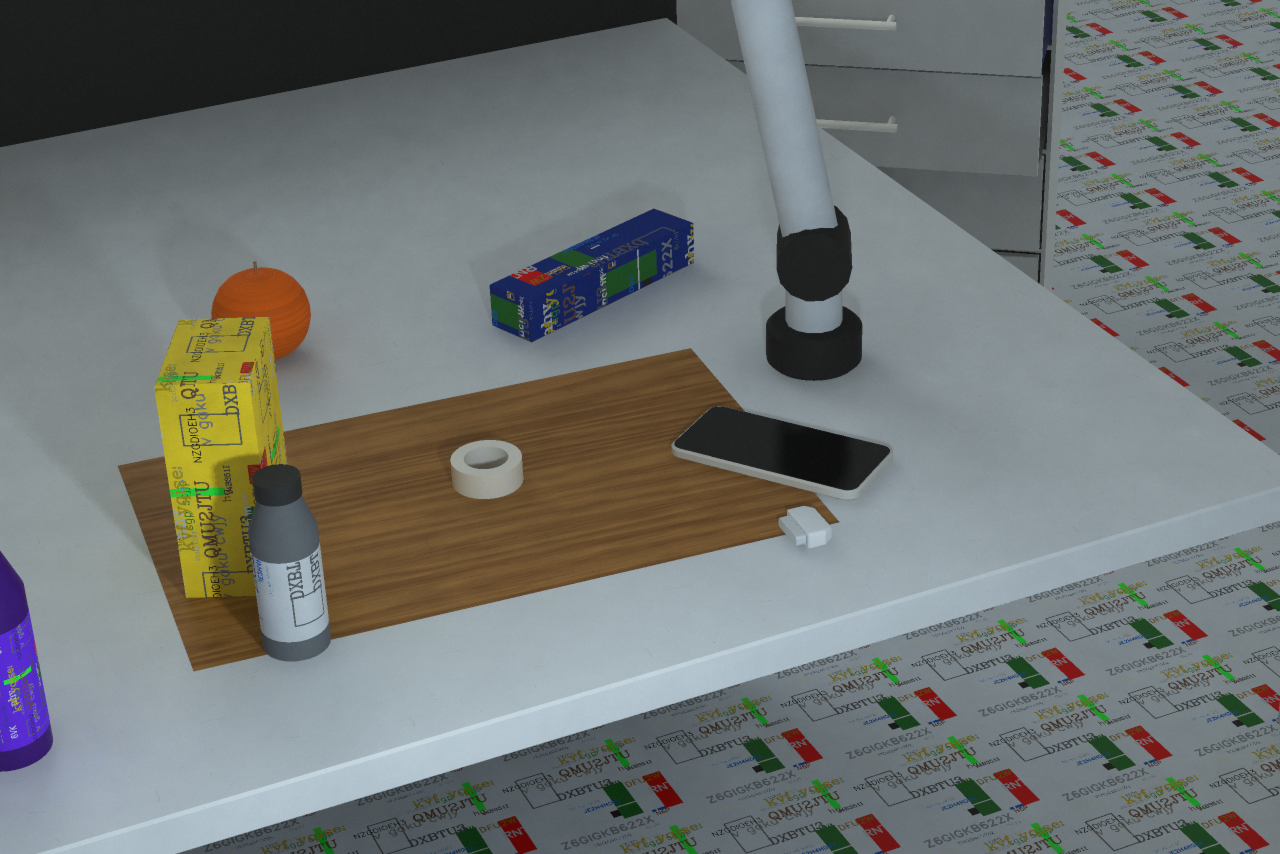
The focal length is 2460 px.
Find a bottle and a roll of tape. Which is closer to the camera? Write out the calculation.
Bottle: at (287, 567), depth ~ 154.1 cm
Roll of tape: at (487, 469), depth ~ 174.2 cm
Comparison: 154.1 < 174.2
Closer to the camera: bottle
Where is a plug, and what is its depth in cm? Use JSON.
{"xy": [805, 527], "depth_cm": 167.1}
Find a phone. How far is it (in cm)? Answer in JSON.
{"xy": [783, 452], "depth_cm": 176.9}
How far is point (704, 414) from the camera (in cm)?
182.2
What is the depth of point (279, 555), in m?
1.537
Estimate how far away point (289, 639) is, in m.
1.568
